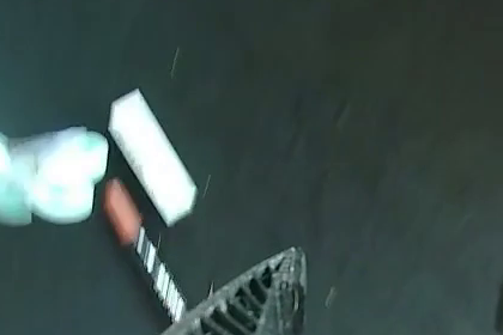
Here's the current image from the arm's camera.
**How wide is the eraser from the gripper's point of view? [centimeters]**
2.5 cm

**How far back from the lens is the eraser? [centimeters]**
30.8 cm

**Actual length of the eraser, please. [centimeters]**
7.6 cm

